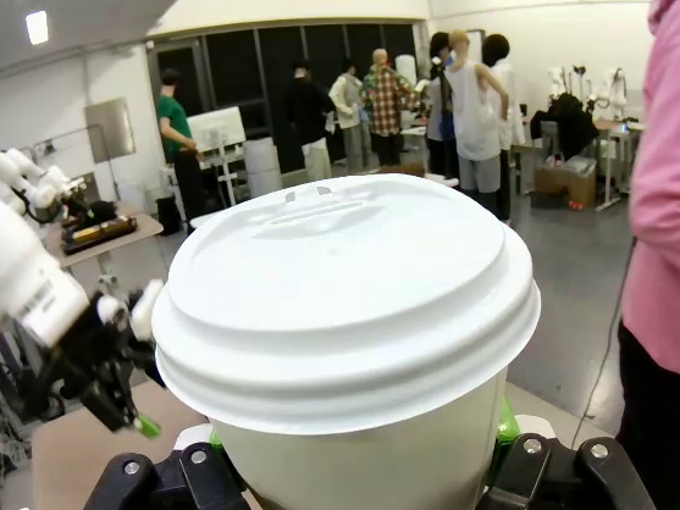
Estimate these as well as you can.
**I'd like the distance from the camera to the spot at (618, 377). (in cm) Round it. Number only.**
182

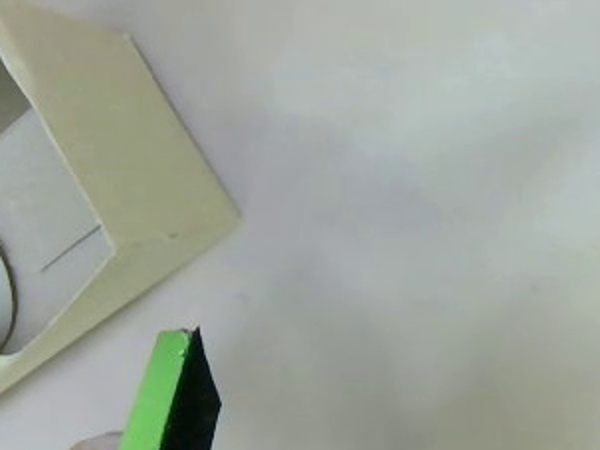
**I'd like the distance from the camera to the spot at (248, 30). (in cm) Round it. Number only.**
25

